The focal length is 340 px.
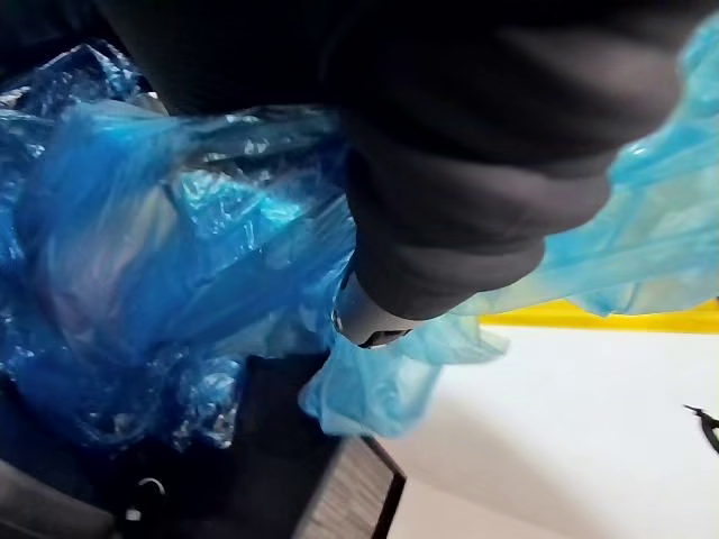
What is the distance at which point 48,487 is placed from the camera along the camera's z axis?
185 millimetres

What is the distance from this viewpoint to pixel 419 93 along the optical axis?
6.1 cm

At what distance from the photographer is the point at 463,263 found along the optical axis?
0.081m

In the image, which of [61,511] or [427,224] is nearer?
[427,224]

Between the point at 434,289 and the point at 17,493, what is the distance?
0.754 feet

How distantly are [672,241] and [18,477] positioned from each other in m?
0.321

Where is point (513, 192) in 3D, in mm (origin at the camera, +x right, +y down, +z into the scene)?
(27, -17, 64)

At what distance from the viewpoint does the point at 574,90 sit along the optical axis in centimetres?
5.3

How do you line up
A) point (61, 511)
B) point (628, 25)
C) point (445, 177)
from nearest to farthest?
point (628, 25), point (445, 177), point (61, 511)

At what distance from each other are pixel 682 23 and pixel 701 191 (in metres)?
0.126

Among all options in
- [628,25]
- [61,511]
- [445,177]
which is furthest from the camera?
[61,511]

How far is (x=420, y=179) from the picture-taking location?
0.067 metres

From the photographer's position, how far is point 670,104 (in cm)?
4.7

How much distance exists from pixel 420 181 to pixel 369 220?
0.060 feet

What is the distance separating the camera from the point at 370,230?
83 mm

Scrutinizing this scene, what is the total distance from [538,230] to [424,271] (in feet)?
0.087

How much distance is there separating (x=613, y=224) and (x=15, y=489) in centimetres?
30.1

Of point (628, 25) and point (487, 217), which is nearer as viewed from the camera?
point (628, 25)

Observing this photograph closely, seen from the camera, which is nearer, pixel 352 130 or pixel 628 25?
pixel 628 25

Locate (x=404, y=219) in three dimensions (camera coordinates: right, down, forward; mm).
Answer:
(8, -14, 75)

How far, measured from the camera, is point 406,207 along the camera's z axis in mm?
73

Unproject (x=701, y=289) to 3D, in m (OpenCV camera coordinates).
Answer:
(0.147, 0.003, 0.148)

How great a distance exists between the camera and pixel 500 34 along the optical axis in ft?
0.149
